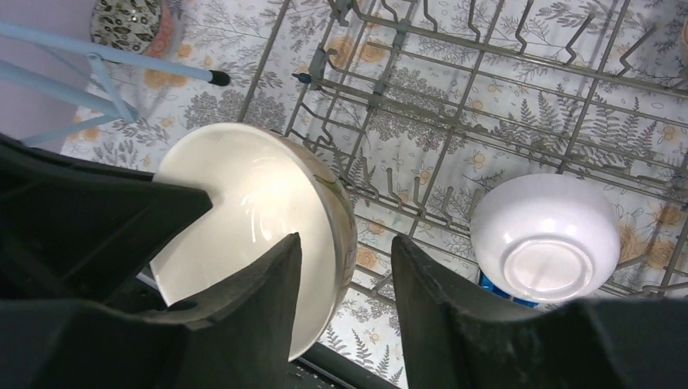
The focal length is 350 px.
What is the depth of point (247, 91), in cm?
45.7
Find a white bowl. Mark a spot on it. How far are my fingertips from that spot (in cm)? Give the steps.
Where the fingertips would meet: at (345, 241), depth ≈ 14.9 cm
White bowl: at (545, 241), depth ≈ 24.7 cm
Forward = object depth - fingertip depth = 24.7 - 14.9 = 9.8 cm
Right of the fingertips ≈ 14.1 cm
Down from the fingertips ≈ 1.2 cm
Total distance = √(forward² + right² + down²) = √(9.8² + 14.1² + 1.2²) = 17.2 cm
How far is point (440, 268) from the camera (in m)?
0.10
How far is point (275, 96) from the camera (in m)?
0.45
